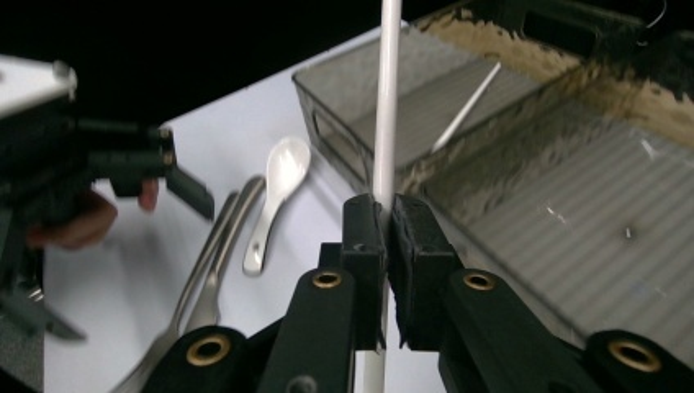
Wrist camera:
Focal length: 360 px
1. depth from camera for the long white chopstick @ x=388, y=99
The long white chopstick @ x=388, y=99 sits about 11 cm away.
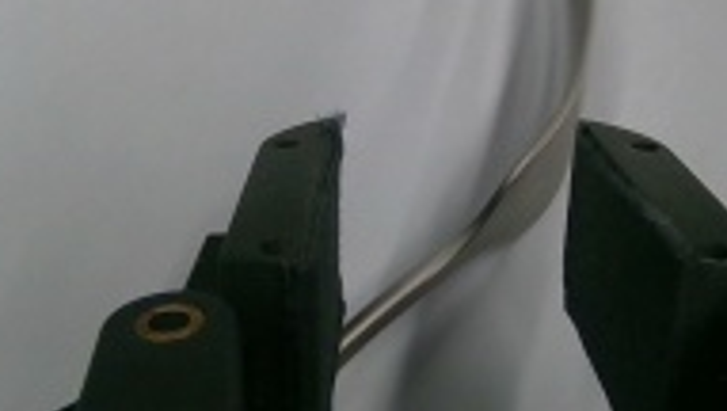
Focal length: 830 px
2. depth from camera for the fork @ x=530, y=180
The fork @ x=530, y=180 sits about 13 cm away.
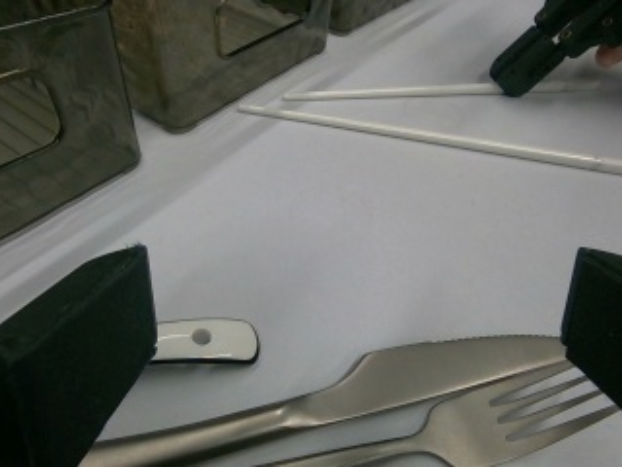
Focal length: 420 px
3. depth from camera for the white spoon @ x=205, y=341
The white spoon @ x=205, y=341 sits about 15 cm away.
